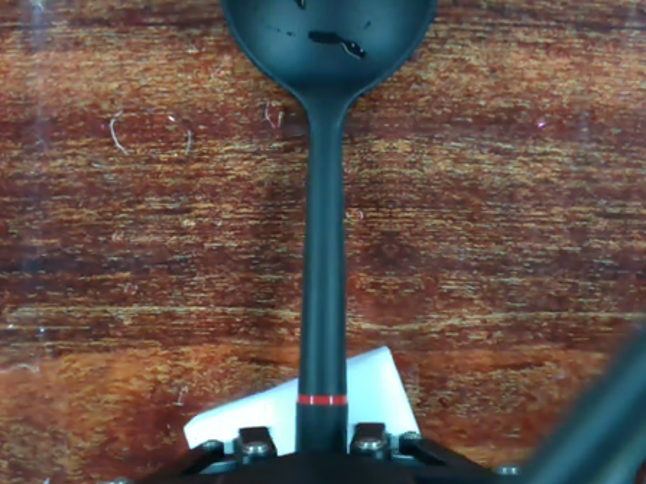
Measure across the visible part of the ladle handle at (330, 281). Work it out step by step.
True size ≈ 1.9 cm
Endpoints: (304, 281), (346, 281)
Size in pixels = 346 - 304 = 42 px
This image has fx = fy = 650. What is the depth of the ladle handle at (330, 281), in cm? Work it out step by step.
Depth = focal length × true size / size in pixels = 650 × 1.9 / 42 = 29.4 cm
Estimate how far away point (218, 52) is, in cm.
33.1
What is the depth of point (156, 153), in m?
0.330
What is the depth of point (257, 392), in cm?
32.6
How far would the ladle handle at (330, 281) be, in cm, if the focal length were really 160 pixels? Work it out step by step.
Depth = focal length × true size / size in pixels = 160 × 1.9 / 42 = 7.2 cm
